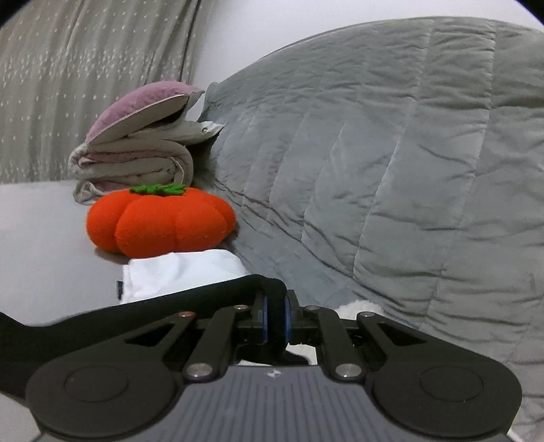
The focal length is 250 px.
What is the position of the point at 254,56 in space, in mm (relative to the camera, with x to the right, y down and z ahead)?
(-99, -939, 1088)

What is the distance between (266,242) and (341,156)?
244 mm

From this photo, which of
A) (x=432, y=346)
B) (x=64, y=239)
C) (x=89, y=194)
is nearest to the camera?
(x=432, y=346)

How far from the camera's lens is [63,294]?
32.5cm

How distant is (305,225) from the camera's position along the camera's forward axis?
1.627 ft

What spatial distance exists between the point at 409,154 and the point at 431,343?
346 mm

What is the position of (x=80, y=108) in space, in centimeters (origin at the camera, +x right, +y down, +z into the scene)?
(-175.2, -115.4, 158.8)

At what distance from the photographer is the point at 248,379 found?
0.178 ft

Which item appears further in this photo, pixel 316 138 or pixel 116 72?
pixel 116 72

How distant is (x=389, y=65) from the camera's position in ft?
1.248

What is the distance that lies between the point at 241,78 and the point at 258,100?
0.335 metres

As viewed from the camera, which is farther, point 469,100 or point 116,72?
point 116,72

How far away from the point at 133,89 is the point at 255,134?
1.945m

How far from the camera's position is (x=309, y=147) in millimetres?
525

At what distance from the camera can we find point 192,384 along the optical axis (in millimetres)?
51

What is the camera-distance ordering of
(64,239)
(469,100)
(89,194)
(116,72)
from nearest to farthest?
(469,100) < (64,239) < (89,194) < (116,72)

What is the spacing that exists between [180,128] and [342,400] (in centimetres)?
104.8

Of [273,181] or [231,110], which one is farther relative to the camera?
[231,110]

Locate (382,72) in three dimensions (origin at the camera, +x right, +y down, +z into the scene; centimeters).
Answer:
(22.0, -32.7, 39.6)

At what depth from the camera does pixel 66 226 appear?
1.877ft

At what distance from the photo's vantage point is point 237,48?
1262 mm

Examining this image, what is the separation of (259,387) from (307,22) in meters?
1.150

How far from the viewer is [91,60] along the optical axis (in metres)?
1.442
